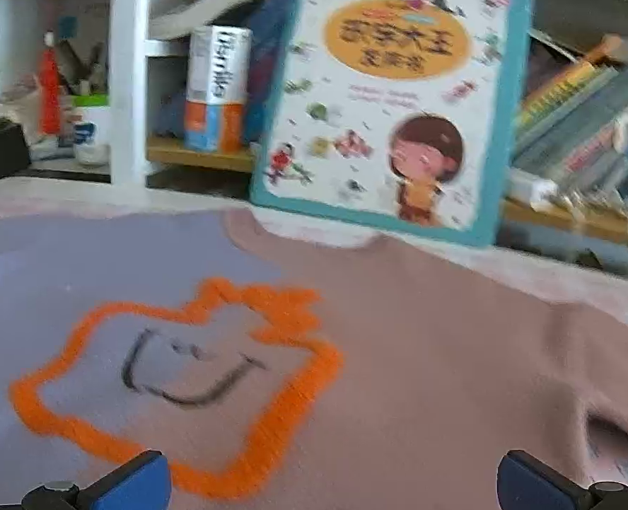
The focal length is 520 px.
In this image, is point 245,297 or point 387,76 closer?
point 245,297

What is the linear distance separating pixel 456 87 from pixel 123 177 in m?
0.382

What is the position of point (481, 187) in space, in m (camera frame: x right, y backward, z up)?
(0.155, -0.475, 0.065)

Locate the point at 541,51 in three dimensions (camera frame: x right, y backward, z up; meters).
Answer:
(0.238, -0.500, 0.225)

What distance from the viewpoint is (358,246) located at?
1.371ft

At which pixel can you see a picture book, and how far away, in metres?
(391, 99), 0.495 metres

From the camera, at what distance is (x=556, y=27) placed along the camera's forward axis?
0.560m

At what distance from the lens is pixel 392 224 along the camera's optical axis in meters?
0.495

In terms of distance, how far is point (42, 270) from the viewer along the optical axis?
33.7 cm

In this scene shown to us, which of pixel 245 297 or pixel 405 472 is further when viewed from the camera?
pixel 245 297

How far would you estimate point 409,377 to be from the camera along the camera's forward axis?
0.829 ft

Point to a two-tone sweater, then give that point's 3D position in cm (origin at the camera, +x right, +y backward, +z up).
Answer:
(406,339), at (5.1, -28.9, -4.7)

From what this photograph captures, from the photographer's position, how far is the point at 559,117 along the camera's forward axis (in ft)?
1.667

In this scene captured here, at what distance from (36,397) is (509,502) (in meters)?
0.199

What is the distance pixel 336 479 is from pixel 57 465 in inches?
4.25

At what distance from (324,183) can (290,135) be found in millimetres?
62

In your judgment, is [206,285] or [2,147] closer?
[206,285]

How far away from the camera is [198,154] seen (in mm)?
580

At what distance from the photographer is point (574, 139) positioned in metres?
0.509
